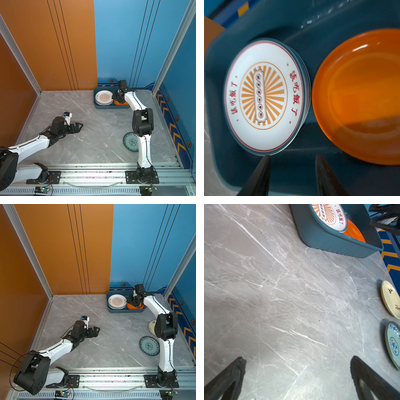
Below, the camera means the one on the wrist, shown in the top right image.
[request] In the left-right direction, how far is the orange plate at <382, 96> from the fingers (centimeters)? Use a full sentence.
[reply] The lateral shift required before the jaws line up with the orange plate at <382, 96> is 11.8 centimeters right.
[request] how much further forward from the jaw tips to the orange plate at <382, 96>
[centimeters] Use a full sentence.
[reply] The along-axis distance from the fingertips to the orange plate at <382, 96> works out to 6.6 centimeters.
